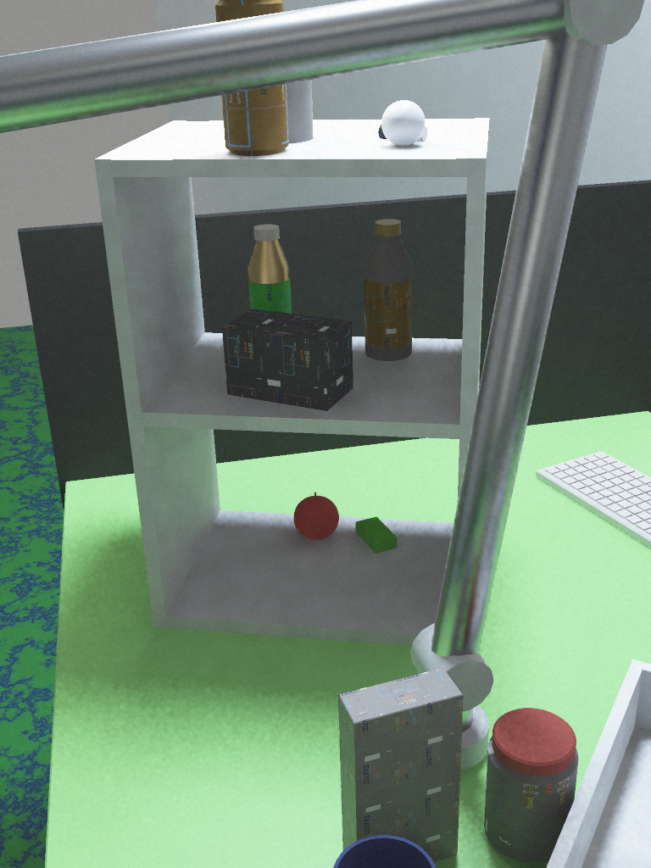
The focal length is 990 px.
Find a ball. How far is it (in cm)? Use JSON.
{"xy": [403, 123], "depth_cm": 94.9}
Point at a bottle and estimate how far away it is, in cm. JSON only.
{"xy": [387, 295], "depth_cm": 115.3}
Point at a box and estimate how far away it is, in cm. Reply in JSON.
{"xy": [288, 358], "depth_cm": 105.3}
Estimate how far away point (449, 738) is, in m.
0.81
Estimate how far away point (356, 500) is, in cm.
146.3
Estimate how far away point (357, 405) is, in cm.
107.1
